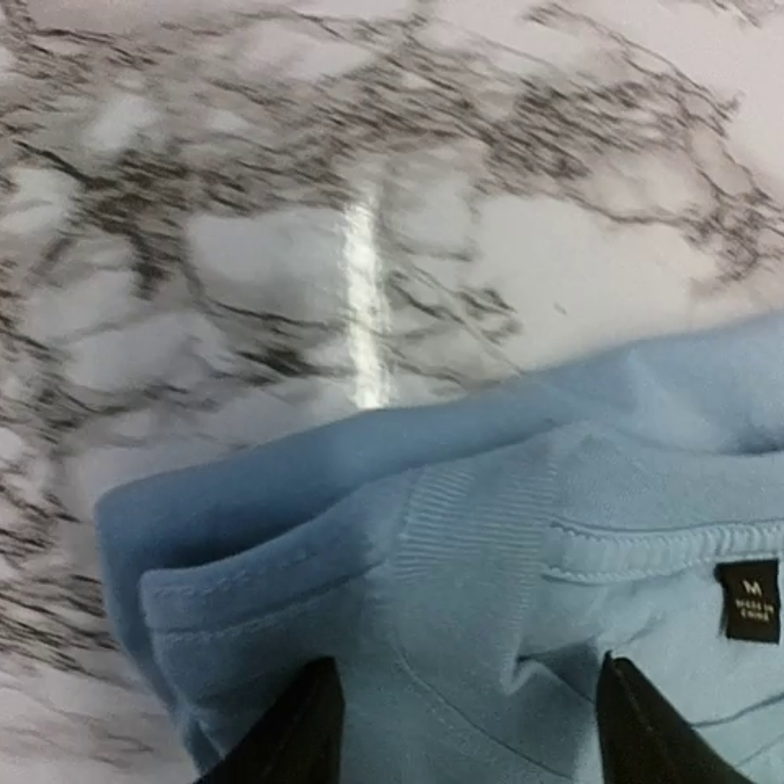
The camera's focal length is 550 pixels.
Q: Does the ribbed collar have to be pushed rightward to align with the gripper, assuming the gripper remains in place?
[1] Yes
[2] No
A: [2] No
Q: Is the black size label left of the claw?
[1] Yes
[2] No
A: [2] No
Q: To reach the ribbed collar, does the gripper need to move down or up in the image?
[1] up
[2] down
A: [1] up
